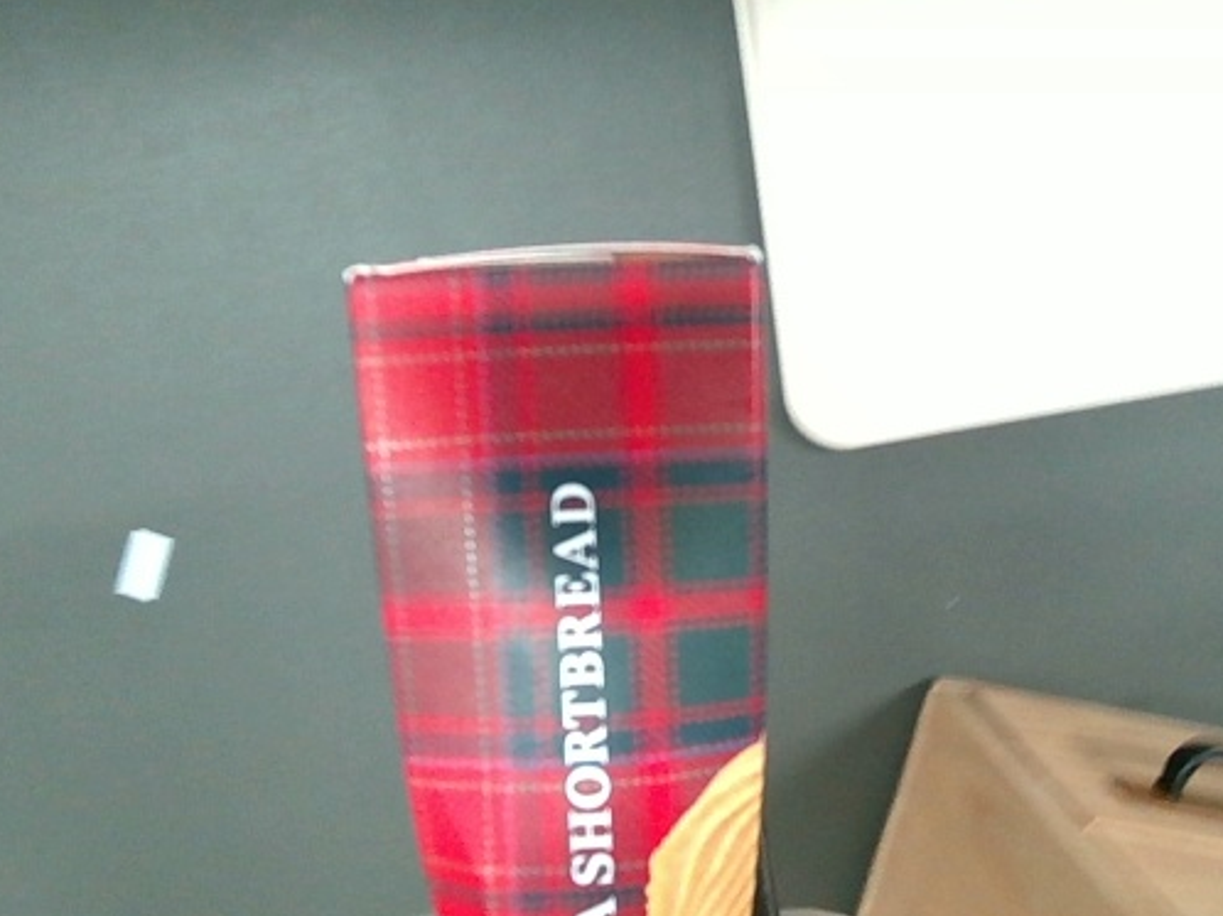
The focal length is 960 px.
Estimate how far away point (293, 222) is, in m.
0.467
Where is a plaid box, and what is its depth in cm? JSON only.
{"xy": [568, 688], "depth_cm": 9.8}
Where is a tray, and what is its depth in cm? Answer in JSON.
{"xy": [1086, 170], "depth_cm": 49.3}
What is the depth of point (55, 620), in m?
0.508
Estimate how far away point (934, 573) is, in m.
0.555
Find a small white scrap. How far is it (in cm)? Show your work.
Position in the image: (143, 563)
Edge pixels: (134, 599), (153, 530)
Apparent span = sqrt((153 - 134)**2 + (599 - 530)**2) = 72 px
True span ~ 4.0 cm
Distance = focal length * true span / apparent span = 960 * 4.0 / 72 = 53.3 cm
